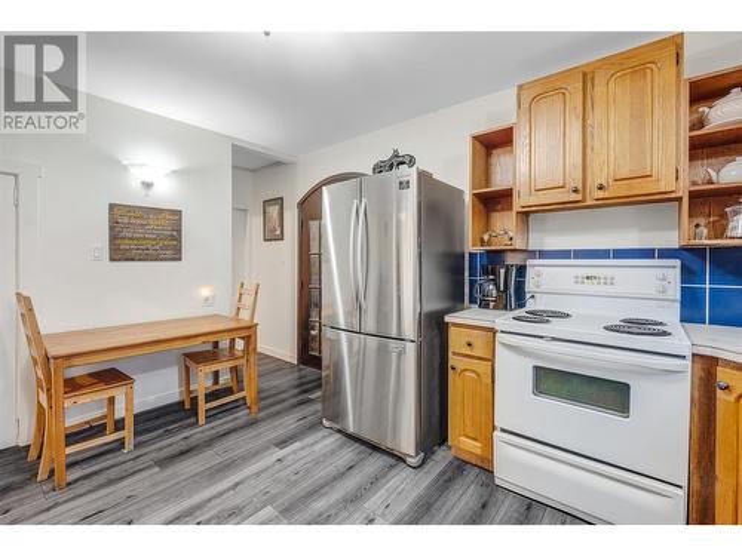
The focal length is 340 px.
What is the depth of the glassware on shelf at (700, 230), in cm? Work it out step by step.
Opposite edges: (700, 218), (701, 241)
Physical size ≈ 12.3 cm
Size in the image = sqrt((701 - 700)^2 + (241 - 218)^2) = 23 px
Depth = focal length * physical size / size in the image = 340 * 12.3 / 23 = 181.8 cm
